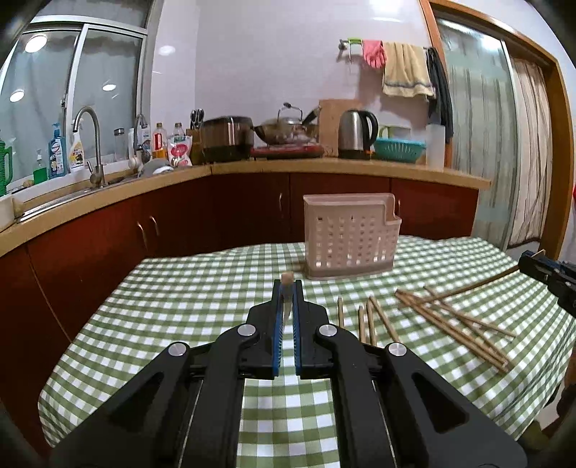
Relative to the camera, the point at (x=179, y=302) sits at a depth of 33.3 cm.
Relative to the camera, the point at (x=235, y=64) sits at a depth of 118.8 cm.
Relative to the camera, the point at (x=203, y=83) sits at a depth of 130.4 cm.
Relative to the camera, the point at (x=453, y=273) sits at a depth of 37.3 cm.
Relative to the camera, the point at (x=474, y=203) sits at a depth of 59.7 cm.
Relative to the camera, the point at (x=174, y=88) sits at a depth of 115.6 cm.
